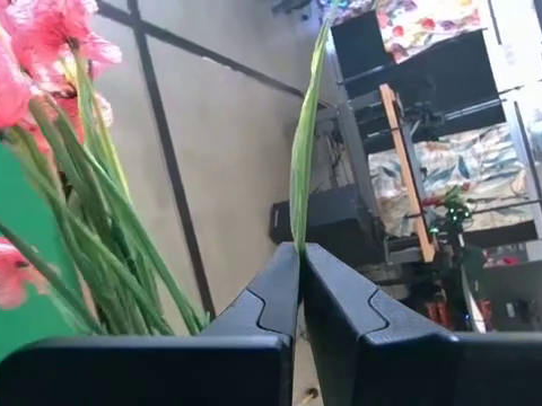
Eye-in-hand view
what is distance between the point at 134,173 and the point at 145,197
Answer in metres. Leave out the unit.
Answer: 0.11
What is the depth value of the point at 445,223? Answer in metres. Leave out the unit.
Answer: 2.69
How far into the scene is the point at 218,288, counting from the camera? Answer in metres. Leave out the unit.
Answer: 1.76
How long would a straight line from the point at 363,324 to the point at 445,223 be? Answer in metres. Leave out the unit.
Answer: 2.92
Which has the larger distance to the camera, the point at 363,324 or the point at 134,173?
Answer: point at 134,173
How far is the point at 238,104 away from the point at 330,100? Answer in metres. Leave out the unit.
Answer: 2.04
